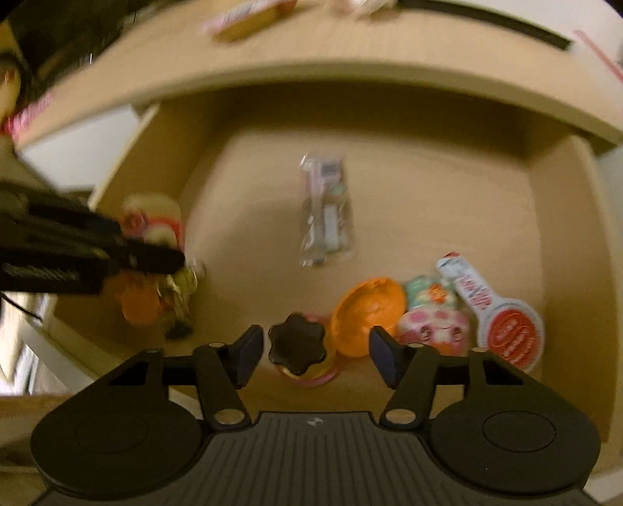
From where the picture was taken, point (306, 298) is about 0.225 meters away.
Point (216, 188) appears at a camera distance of 0.285 meters.
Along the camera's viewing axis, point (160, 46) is 0.251 meters out.
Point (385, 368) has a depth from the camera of 0.103 meters.
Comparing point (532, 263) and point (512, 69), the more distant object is point (532, 263).
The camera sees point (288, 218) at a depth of 0.258 meters.
